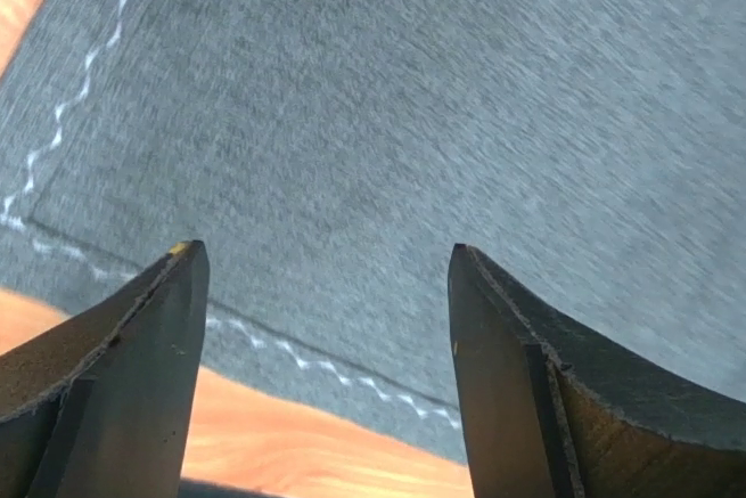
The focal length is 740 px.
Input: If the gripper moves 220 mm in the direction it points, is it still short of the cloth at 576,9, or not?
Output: no
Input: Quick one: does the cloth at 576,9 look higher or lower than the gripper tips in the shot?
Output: higher
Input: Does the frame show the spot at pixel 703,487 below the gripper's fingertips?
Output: yes
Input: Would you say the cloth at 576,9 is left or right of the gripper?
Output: right
